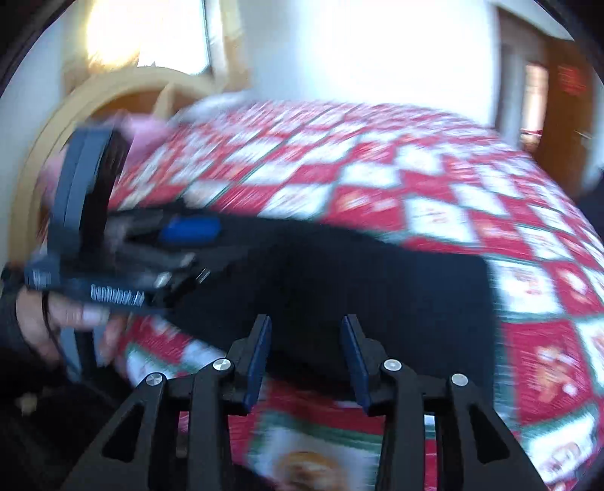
Need to know if the spot at (422,251) is further from the camera than the spot at (488,333).
=> yes
I want to know how far the spot at (407,144) is from the camera. I need it in cm. A rough figure will do. Reply in plain English.
=> The depth is 46cm.
Judging by depth only, is the spot at (475,215) nearer to the viewer than the spot at (369,378)?
=> no
Range to the spot at (437,238)? I need it in cm. A rough figure will do. Reply in plain English.
=> Looks like 23cm.
What's the range from the camera to the spot at (154,326)? I need it in cm. A rough figure will do. Reply in plain English.
=> The depth is 19cm.
